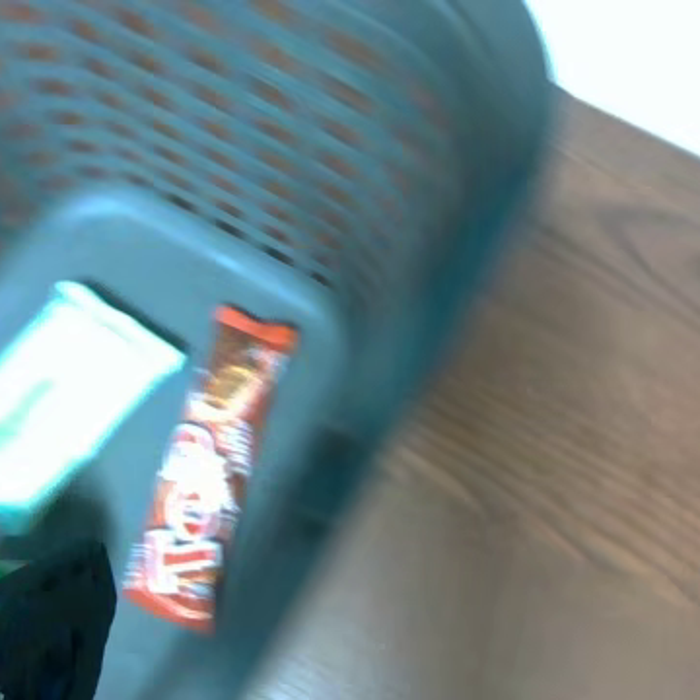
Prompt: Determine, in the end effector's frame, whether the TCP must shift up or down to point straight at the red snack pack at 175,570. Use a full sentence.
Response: For pointing at the red snack pack at 175,570, the required vertical shift in gripper coordinates is down.

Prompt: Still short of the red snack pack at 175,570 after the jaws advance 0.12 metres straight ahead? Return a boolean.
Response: true

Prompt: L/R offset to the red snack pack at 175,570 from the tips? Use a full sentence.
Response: I need to move sideways to line up with the red snack pack at 175,570, and the move is 124 millimetres to the left.

